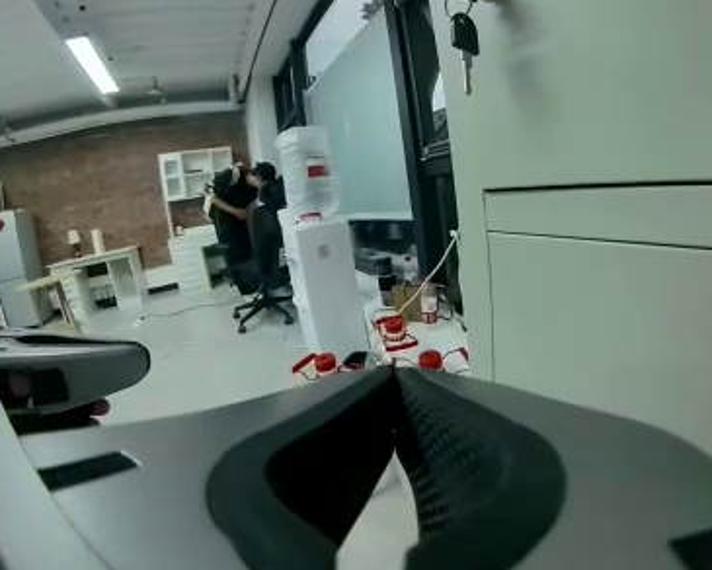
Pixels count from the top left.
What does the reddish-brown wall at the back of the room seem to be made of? Brick
Depth estimate for the keys located at (x=465, y=36), please. 12.6 centimetres.
Next: the surface at (x=463, y=354) or the surface at (x=625, y=141), which is closer to the camera? The surface at (x=625, y=141).
What distance separates the surface at (x=207, y=4) from the camera? 184.8 centimetres.
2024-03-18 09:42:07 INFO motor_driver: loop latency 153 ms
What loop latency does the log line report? 153 ms
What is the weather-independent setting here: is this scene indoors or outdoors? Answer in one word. Indoors
Tell me the distance from the camera to the surface at (x=393, y=354). 93.5 centimetres.
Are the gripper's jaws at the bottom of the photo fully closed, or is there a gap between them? There is a gap between them
